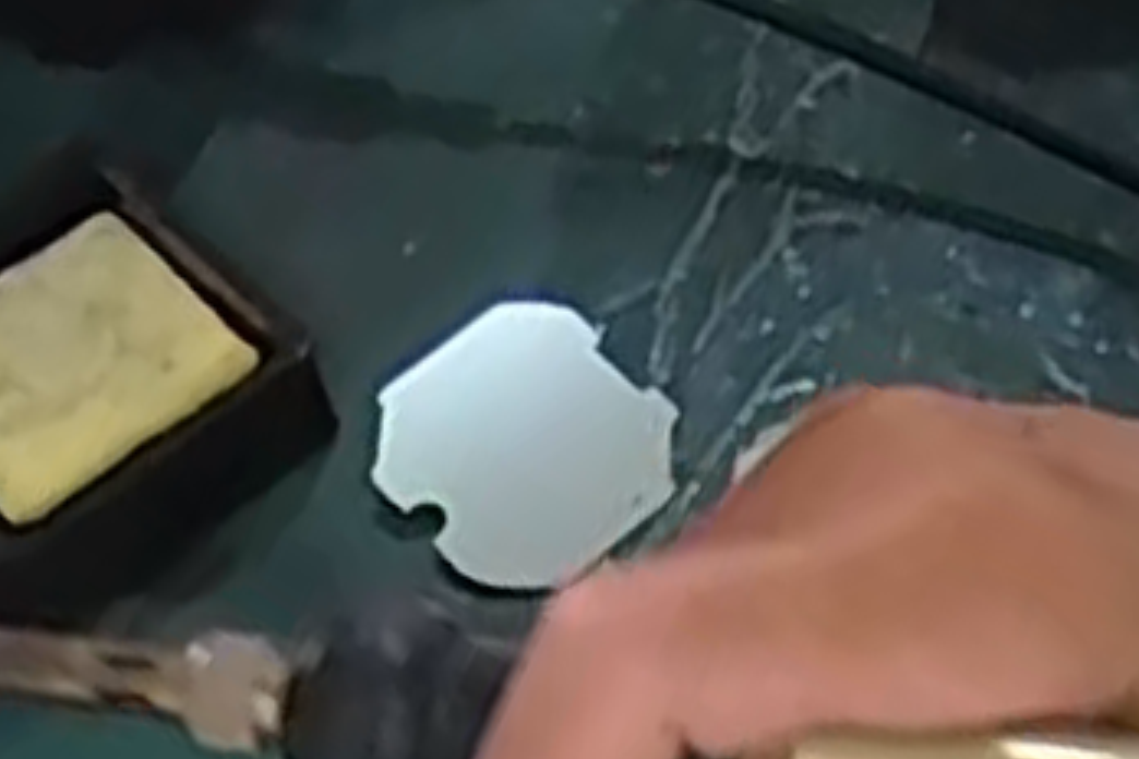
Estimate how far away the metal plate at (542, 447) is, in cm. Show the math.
Endpoints: (428, 352), (615, 548)
Real size: about 4.6 cm
Size in pixels = sqrt((615 - 428)^2 + (548 - 352)^2) = 271 px
Focal length: about 2220 px
Distance = focal length * real size / size in pixels = 2220 * 4.6 / 271 = 37.7 cm
